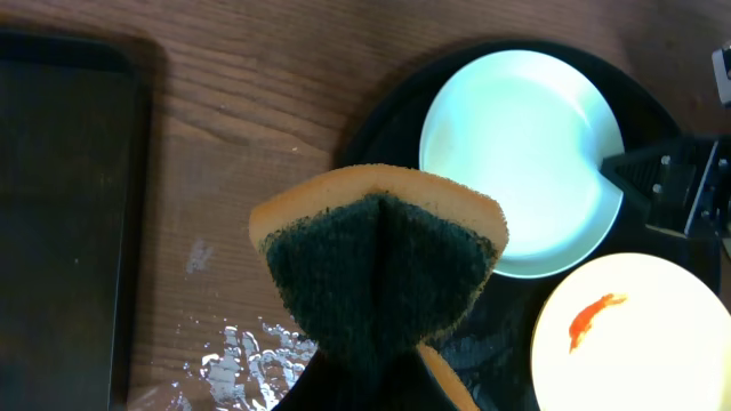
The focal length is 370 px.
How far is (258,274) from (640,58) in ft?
1.321

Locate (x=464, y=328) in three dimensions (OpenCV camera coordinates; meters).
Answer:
(0.079, 0.101, 0.307)

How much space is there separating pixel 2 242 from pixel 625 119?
50.4cm

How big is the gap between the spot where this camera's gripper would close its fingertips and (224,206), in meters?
0.217

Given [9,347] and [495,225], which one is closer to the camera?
[495,225]

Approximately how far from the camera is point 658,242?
1.130 ft

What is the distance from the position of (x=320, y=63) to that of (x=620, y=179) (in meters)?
0.258

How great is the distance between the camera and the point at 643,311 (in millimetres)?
328

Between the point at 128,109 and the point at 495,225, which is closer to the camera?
the point at 495,225

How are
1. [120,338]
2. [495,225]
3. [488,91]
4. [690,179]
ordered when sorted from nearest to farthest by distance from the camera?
[495,225]
[690,179]
[120,338]
[488,91]

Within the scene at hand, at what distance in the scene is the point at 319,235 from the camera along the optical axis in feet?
0.212

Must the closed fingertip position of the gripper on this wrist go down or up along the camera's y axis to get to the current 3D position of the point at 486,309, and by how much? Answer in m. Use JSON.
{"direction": "down", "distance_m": 0.054}

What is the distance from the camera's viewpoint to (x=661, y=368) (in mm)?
326

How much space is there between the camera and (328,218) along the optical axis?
6.5 centimetres

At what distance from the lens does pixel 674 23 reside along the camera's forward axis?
1.189 ft

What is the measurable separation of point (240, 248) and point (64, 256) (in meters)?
0.118

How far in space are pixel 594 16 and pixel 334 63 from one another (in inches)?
9.98

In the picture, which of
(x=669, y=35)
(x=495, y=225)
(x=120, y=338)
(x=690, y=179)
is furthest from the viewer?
(x=669, y=35)

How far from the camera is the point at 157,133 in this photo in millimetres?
274

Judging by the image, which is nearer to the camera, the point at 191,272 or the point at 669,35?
the point at 191,272

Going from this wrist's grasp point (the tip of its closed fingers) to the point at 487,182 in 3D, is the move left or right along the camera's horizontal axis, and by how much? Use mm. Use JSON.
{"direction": "right", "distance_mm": 100}

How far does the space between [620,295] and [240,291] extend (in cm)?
32.2

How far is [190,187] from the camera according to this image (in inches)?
10.90

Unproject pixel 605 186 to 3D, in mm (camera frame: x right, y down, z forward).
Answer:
(208, -17, 323)

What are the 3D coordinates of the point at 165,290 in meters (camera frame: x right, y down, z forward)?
(-0.150, 0.062, 0.271)

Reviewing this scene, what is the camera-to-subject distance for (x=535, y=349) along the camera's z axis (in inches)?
11.90

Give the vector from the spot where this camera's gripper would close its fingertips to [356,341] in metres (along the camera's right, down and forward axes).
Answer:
(-0.001, -0.009, -0.027)
